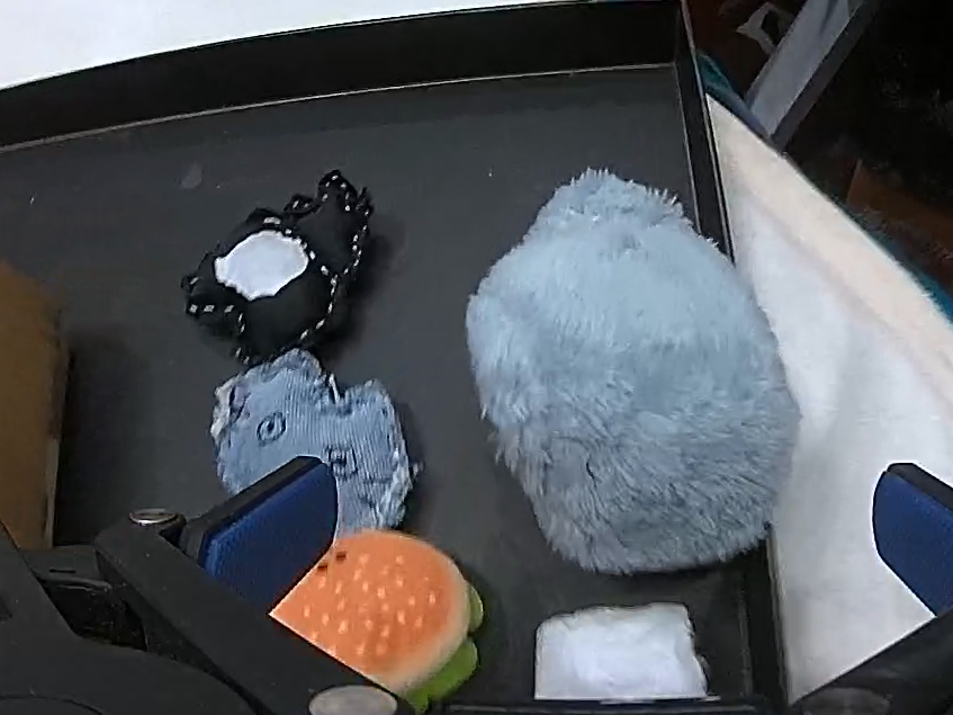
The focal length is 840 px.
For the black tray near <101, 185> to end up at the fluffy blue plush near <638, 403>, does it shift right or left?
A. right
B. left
A
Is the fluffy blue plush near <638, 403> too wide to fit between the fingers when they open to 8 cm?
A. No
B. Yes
A
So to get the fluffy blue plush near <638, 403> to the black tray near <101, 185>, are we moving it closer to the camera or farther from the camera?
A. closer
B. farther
B
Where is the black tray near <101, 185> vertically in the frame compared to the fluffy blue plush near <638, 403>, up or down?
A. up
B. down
A
